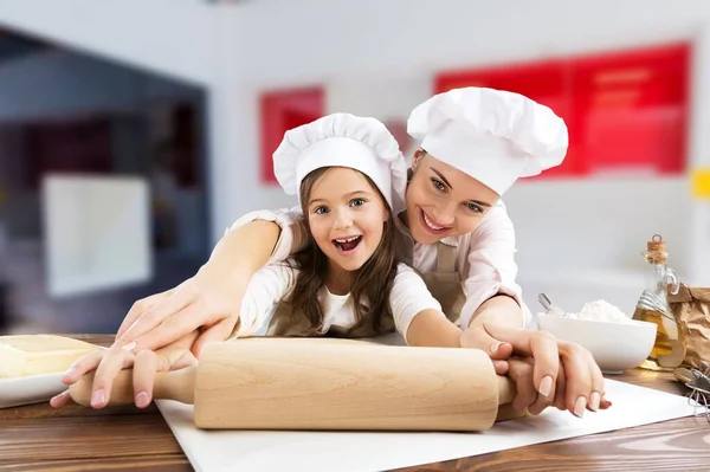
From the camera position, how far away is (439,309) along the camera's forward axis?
665 mm

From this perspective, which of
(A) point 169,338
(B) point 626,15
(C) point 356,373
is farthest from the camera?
(B) point 626,15

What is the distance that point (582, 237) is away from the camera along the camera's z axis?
8.02 feet

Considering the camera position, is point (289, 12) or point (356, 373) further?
point (289, 12)

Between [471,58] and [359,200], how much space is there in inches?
81.3

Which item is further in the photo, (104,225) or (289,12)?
(289,12)

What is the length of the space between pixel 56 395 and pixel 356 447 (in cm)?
27

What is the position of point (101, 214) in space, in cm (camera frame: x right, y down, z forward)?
(-110, -9, 242)

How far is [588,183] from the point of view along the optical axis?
2.38 meters

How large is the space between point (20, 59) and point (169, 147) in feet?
2.83

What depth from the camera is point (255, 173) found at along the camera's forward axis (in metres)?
3.23

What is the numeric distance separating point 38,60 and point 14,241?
668mm

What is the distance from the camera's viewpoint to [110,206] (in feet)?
8.00

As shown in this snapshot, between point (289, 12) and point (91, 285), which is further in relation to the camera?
point (289, 12)

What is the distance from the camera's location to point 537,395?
0.43 meters

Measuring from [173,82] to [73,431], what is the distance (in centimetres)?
266

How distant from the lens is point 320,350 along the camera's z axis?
0.43 meters

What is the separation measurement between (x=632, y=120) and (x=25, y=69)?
2.34 metres

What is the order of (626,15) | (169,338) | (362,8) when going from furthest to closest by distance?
(362,8), (626,15), (169,338)

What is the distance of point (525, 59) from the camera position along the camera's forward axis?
7.98ft

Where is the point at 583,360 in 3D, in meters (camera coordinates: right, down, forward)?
(0.18, 0.10, 0.44)

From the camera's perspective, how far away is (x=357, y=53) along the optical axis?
2.82 meters

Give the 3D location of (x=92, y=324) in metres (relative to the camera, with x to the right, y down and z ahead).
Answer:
(-1.07, 0.36, 2.28)
